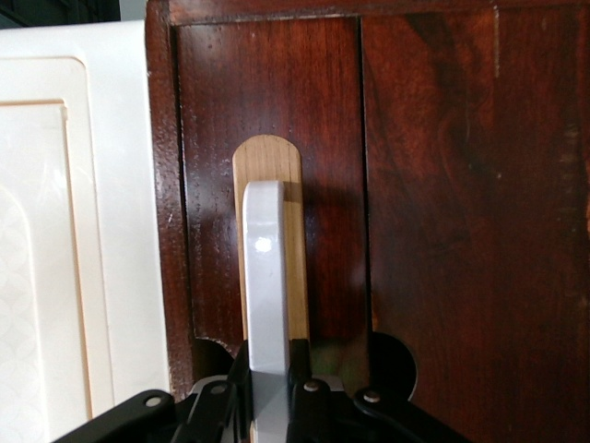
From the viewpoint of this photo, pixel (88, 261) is seventeen centimetres away.
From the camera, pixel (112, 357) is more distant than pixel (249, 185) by three centimetres.
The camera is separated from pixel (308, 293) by sixteen centimetres.
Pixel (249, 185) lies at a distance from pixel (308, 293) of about six centimetres.
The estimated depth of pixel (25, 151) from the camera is sixteen centimetres.
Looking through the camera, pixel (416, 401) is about sixteen centimetres away.
